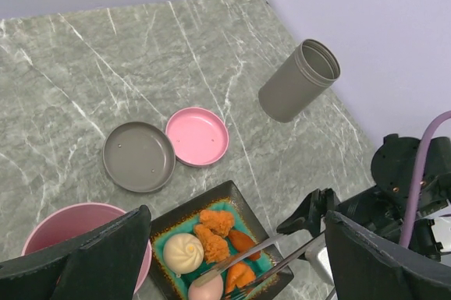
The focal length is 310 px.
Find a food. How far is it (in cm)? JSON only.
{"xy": [242, 241], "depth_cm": 51.0}
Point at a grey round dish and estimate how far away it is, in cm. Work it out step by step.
Location: (137, 150)
Edge pixels: (103, 157), (175, 157)
Size in pixels = 175 - 103 = 72 px
Physical size ≈ 10.9 cm
Depth = focal length × physical size / size in pixels = 310 × 10.9 / 72 = 46.9 cm
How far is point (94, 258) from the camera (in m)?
0.097
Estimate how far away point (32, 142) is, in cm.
42.9
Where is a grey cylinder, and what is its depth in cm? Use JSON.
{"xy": [309, 71], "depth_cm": 57.6}
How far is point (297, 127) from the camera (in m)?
0.733
